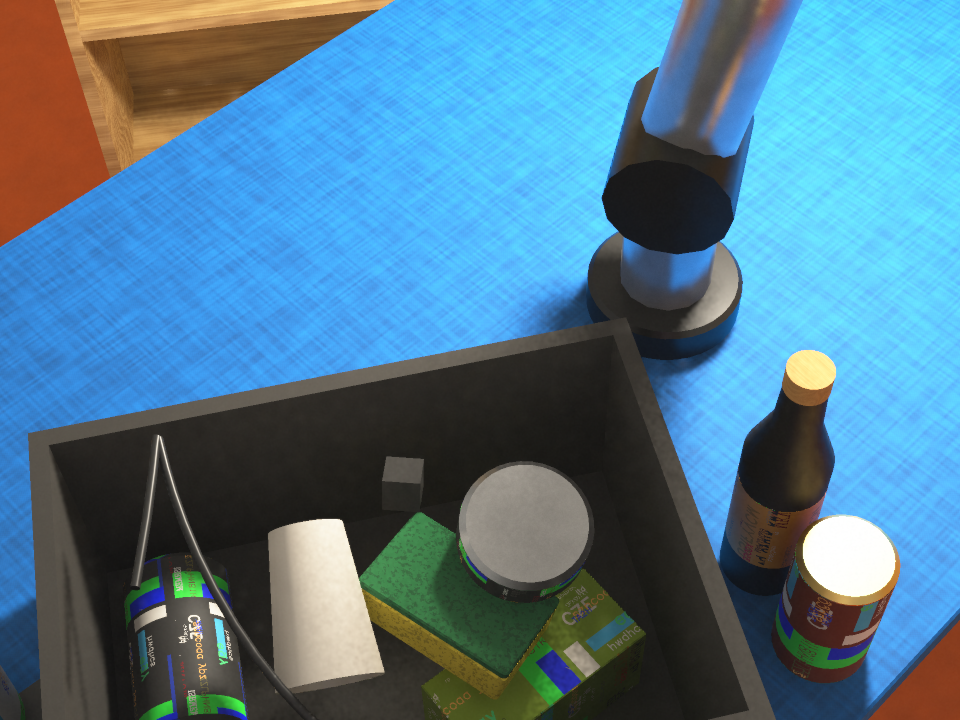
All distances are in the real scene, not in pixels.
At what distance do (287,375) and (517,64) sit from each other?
413mm

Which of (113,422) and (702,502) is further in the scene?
(702,502)

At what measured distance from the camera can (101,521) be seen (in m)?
1.021

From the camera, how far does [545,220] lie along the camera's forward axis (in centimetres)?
128.0

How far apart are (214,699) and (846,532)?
419 mm

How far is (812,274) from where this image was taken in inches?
48.68

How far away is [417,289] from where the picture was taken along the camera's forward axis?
4.054ft

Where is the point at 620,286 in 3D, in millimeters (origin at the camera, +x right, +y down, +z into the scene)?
(113, -59, 1187)

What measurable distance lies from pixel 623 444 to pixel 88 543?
37.7 centimetres

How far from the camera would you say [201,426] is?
96.2 cm

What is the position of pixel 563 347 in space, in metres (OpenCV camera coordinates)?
(0.056, -0.008, 0.984)

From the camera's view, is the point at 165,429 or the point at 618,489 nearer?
the point at 165,429

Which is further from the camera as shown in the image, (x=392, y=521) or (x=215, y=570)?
(x=392, y=521)

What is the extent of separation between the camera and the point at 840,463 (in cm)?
112.2

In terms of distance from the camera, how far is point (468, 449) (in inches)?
41.50

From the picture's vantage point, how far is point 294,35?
6.993 feet

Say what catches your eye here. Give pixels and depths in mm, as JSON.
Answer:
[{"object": "bottle", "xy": [780, 479], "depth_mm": 941}, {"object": "can", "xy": [834, 597], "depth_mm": 920}]

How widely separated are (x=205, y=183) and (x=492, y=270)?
278 millimetres
